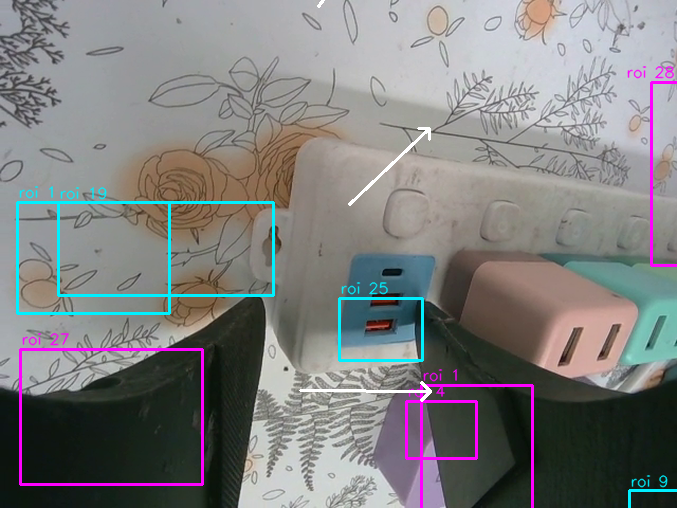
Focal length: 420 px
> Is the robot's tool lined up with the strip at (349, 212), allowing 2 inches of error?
yes
